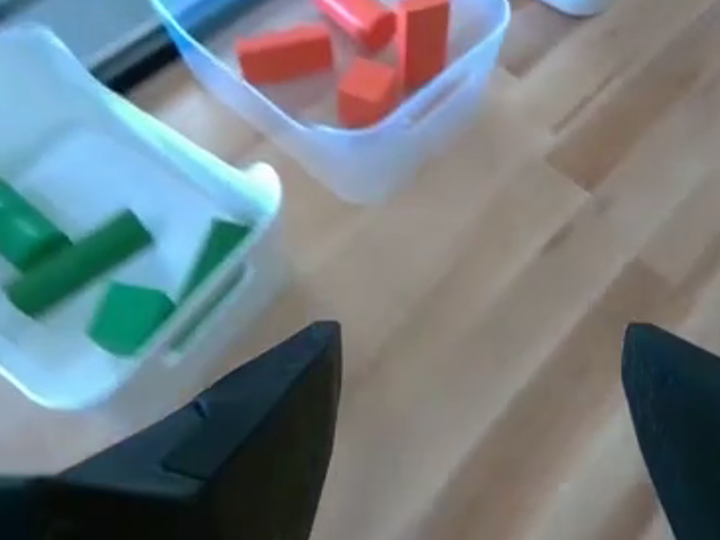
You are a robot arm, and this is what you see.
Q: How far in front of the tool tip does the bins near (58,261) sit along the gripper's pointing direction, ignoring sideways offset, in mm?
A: 218 millimeters
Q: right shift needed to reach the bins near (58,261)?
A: No
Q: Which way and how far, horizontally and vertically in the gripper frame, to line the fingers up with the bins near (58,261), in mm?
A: Left 213 millimeters and down 69 millimeters
